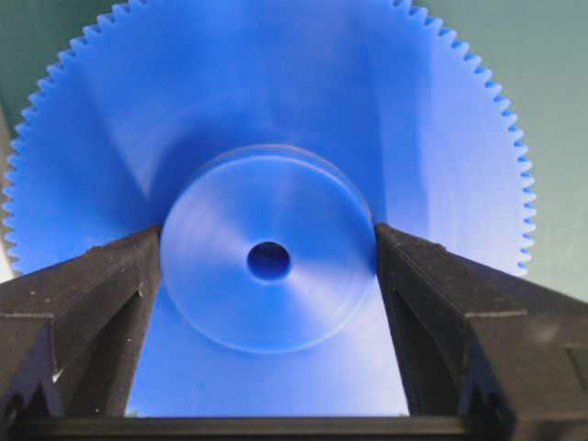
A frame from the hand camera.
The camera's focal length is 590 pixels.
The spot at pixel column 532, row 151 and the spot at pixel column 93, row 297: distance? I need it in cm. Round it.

16 centimeters

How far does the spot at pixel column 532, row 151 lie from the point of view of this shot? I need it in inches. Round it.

8 inches

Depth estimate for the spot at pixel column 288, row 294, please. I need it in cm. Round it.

16 centimeters

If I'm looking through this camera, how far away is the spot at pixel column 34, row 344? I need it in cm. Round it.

9 centimeters

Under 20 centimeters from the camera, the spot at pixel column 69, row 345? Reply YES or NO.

YES

